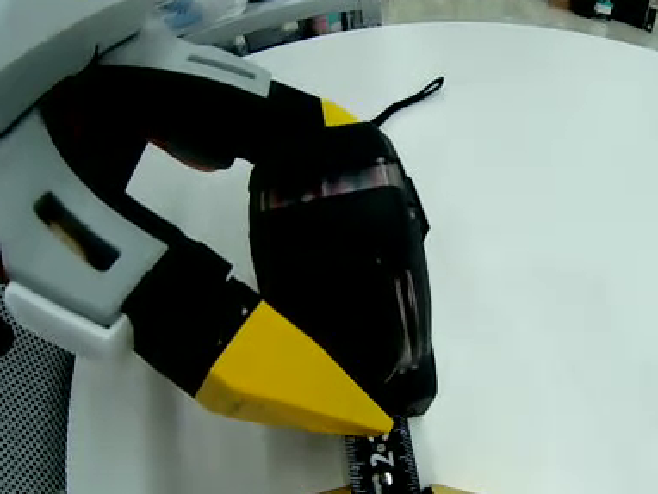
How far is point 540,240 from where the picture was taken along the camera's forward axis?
0.528 ft

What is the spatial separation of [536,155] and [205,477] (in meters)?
0.252

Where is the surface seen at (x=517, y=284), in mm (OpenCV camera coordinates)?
(84, 15, 148)

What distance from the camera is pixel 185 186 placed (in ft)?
0.806

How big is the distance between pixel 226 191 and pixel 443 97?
174mm

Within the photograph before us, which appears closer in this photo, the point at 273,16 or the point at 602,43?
the point at 602,43

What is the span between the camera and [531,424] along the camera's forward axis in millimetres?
109

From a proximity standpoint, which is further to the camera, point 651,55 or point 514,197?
point 651,55

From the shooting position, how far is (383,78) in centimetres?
29.5

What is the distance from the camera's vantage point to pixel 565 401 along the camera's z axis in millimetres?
111

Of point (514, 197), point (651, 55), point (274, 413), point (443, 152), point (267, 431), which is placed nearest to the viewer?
point (274, 413)

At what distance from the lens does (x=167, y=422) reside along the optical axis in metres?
0.141

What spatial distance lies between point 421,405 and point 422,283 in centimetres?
4.7

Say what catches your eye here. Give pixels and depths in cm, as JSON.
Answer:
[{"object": "tape measure", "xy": [343, 262], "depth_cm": 8.4}]

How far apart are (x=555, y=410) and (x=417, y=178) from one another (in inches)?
5.61

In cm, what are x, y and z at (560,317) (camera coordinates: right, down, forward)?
(10.0, 2.8, 13.3)

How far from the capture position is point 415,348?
3.50 inches

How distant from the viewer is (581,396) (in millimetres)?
110
